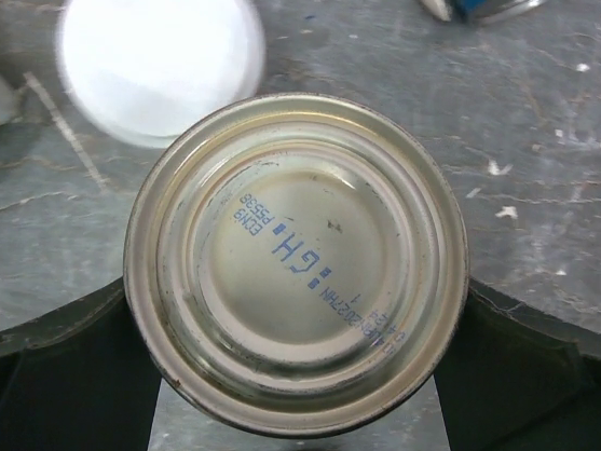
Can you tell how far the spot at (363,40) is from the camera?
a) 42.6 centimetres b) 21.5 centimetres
b)
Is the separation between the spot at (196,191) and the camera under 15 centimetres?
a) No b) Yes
b)
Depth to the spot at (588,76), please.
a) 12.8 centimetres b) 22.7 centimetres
b)
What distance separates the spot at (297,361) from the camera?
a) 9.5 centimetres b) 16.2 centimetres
a)
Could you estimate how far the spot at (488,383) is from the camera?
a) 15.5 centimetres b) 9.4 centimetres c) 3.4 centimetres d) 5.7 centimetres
b)
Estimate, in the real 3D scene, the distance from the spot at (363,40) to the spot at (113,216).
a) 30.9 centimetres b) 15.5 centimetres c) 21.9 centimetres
b)
